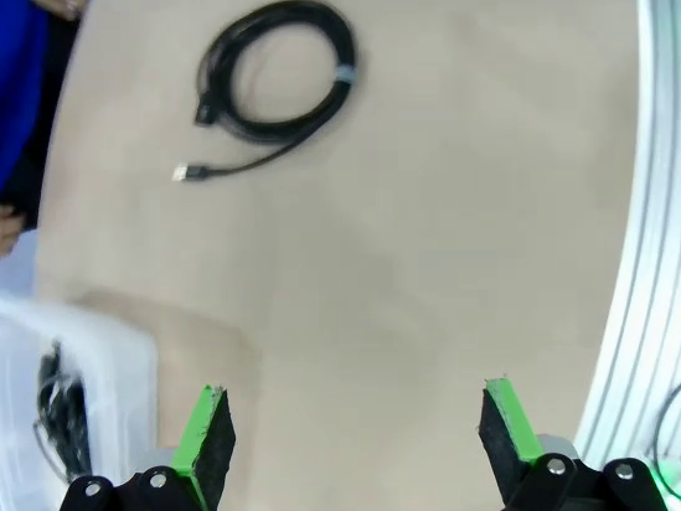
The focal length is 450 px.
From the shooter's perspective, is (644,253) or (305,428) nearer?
(305,428)

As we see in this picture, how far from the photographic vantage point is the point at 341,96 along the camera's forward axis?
1.144 ft

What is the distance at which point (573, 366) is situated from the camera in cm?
32.0

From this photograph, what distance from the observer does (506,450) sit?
10.5 cm

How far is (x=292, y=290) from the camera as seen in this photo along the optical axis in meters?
0.374

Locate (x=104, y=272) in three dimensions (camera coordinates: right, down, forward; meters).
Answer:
(-0.245, 0.015, 0.424)

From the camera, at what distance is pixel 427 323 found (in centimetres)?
34.8

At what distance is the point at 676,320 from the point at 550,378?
24.2cm

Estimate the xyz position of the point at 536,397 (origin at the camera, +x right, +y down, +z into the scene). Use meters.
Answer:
(0.158, 0.114, 0.328)

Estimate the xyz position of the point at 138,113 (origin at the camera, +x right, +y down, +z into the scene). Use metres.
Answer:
(-0.205, -0.145, 0.411)

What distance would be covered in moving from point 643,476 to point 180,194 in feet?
1.320

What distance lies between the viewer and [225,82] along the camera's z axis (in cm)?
37.9

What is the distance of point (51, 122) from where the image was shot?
599mm

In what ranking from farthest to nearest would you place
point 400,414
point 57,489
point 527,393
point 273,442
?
point 57,489 > point 273,442 > point 400,414 > point 527,393

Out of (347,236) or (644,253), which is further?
(644,253)

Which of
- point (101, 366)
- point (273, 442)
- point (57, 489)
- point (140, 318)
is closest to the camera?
point (101, 366)

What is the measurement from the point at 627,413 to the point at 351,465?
1.096 feet

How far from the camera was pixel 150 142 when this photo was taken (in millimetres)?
407

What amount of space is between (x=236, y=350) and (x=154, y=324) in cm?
9.3

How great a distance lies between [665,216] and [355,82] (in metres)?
0.375

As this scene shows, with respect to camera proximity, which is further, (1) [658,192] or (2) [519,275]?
(1) [658,192]

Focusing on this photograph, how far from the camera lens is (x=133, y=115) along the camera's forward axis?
0.413 m

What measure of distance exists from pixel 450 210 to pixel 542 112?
111mm
